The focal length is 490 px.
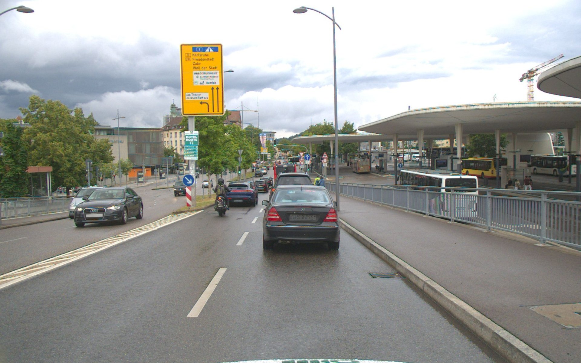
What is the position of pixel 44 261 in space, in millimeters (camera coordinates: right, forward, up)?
(-4965, 9665, -1566)

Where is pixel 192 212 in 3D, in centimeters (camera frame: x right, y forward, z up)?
(-493, 2333, -156)

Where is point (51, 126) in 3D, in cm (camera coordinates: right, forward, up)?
(-2697, 5411, 545)

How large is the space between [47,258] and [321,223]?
19.0 feet

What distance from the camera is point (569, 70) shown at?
17.3 metres

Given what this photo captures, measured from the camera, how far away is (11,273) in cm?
847

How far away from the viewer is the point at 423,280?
6968 mm

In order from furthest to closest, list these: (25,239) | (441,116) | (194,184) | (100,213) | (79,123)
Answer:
(79,123) > (441,116) > (194,184) > (100,213) > (25,239)

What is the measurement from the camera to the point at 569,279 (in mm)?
6256

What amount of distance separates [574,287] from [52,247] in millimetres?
11352

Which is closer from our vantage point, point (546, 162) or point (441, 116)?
point (441, 116)

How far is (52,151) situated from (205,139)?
23677 millimetres

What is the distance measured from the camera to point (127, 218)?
777 inches

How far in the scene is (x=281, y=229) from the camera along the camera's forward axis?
32.3ft

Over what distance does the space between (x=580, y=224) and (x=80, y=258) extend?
29.8 ft

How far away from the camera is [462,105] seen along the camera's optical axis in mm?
34957

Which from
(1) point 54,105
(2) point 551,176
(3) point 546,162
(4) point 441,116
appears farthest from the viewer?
(3) point 546,162

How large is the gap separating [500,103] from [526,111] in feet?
7.45

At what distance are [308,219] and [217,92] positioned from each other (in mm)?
18162

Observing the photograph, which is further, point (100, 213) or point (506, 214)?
point (100, 213)

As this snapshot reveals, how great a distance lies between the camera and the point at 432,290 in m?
6.50

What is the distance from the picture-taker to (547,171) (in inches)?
3002
